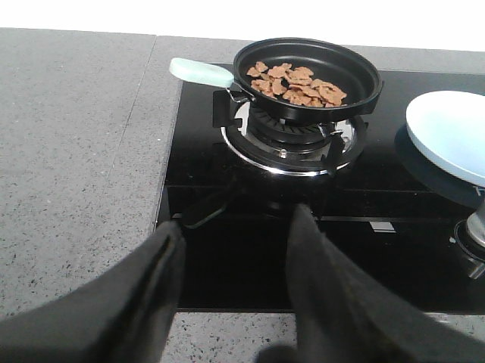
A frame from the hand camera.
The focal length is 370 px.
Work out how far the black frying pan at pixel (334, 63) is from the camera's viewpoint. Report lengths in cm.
46.4 cm or so.
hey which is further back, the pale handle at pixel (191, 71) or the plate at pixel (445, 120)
Probably the plate.
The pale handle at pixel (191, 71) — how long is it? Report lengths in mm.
It's about 63 mm long.
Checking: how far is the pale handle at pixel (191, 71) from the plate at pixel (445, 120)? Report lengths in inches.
Looks like 14.5 in.
